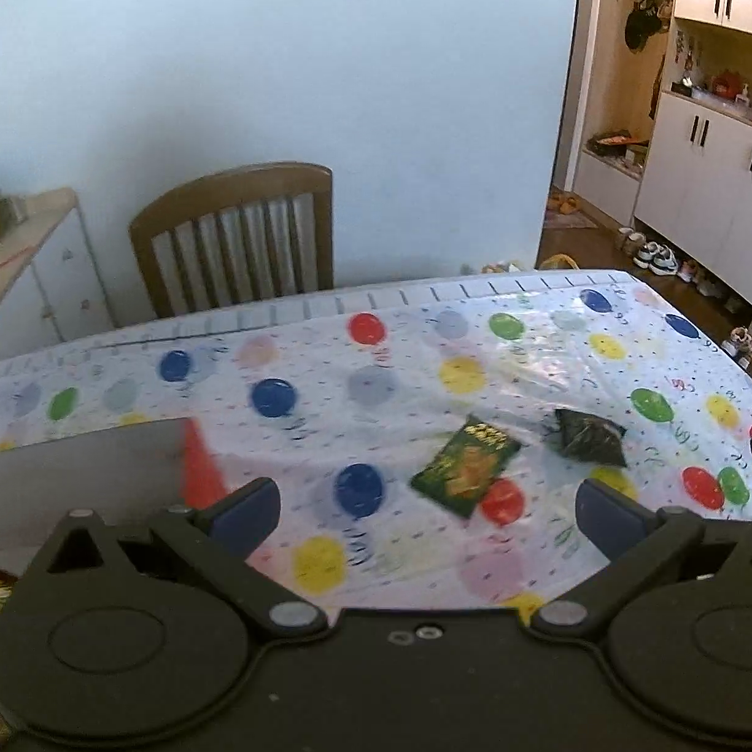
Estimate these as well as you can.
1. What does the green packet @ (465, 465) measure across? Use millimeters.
Approx. 49mm.
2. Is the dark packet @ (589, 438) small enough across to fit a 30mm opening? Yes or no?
No.
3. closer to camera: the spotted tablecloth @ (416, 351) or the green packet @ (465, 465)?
The green packet.
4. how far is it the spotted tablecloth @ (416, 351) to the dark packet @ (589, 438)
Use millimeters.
Approx. 195mm.
